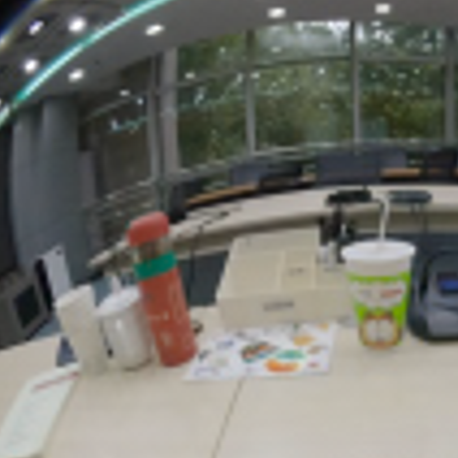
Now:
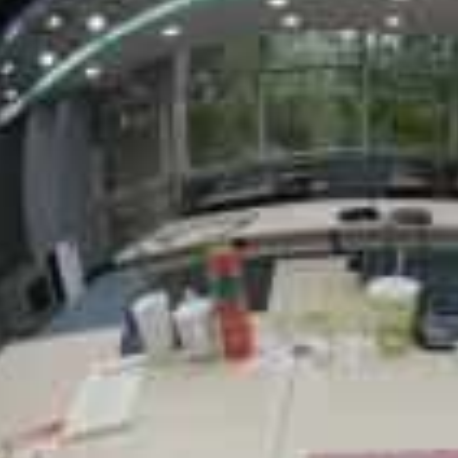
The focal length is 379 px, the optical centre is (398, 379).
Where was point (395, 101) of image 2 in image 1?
[389, 97]
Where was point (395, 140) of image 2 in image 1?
[390, 134]
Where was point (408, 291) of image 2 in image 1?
[397, 256]
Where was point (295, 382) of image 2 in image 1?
[240, 394]
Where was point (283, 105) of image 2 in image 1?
[275, 106]
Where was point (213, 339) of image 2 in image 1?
[146, 339]
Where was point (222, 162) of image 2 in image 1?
[213, 161]
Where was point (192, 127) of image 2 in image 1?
[180, 128]
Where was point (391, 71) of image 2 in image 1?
[382, 63]
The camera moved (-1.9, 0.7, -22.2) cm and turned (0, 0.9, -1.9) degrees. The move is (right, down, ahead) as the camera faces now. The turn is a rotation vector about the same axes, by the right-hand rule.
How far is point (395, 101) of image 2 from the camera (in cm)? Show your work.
Match in image 1: (389, 97)
Lens distortion: too large to triangulate
Depth by eye ≈ 417.6 cm
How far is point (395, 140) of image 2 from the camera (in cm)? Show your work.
Match in image 1: (390, 134)
Lens distortion: too large to triangulate
Depth by eye ≈ 454.1 cm
